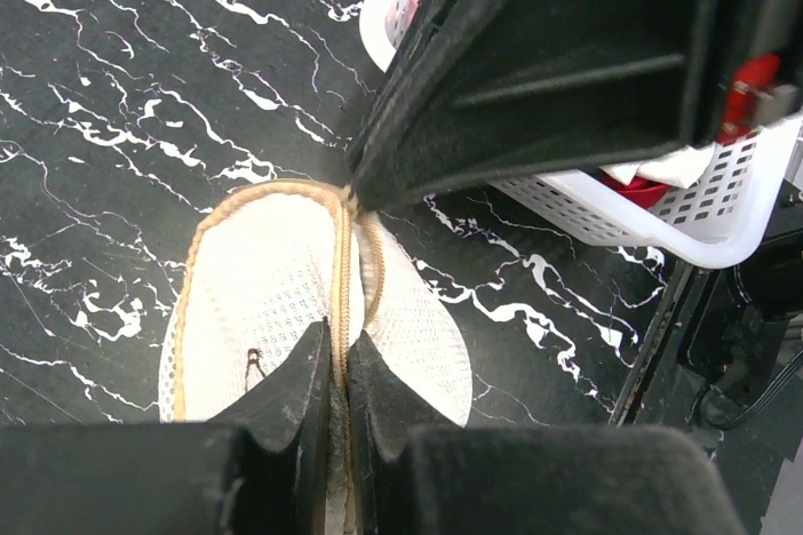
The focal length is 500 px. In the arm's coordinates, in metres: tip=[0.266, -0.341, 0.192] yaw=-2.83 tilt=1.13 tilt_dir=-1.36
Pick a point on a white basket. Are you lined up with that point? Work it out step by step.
White basket: at (707, 220)
Going straight down, the gripper lands at: (288, 373)
Offset right in the image ≈ 0.250 m
Offset up in the image ≈ 0.093 m
Image right, in the arm's axes = (cos(yaw), sin(yaw)) = (cos(-2.83), sin(-2.83)) = (-0.952, -0.307)
Image up, in the arm's axes = (-sin(yaw), cos(yaw)) = (0.307, -0.952)
Move = offset right · image right + offset up · image up = 0.250 · (-0.952, -0.307) + 0.093 · (0.307, -0.952) = (-0.209, -0.165) m
Target = tip + move = (0.266, -0.341) + (-0.209, -0.165) = (0.057, -0.506) m
Length of the move = √((-0.209)² + (-0.165)²) = 0.266 m
Lined up (within 0.02 m)? 0.266 ≥ 0.02, so no
